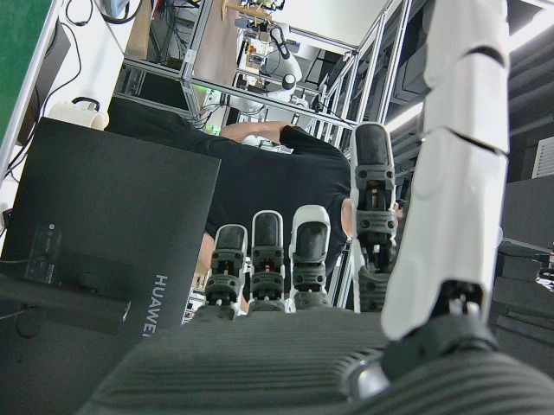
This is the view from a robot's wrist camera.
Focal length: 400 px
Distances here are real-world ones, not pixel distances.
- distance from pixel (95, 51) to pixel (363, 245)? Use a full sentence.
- The direct distance between pixel (95, 51) and pixel (363, 245) works out to 1.080 m.
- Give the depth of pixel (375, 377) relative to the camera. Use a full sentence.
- Pixel (375, 377) lies at roughly 0.076 m from the camera.
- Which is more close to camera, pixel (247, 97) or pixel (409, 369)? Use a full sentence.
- In the comparison between pixel (247, 97) and pixel (409, 369), the closer to the camera is pixel (409, 369).
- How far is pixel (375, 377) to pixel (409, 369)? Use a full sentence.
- Taking depth into account, pixel (375, 377) and pixel (409, 369) are 0.007 m apart.
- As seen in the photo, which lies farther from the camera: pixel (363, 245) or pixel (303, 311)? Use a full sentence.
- Between pixel (363, 245) and pixel (303, 311), the greater distance from the camera belongs to pixel (363, 245).
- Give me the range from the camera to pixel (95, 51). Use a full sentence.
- Pixel (95, 51) lies at roughly 1.028 m from the camera.
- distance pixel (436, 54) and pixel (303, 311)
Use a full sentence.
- The 3D distance between pixel (436, 54) and pixel (303, 311) comes to 0.071 m.
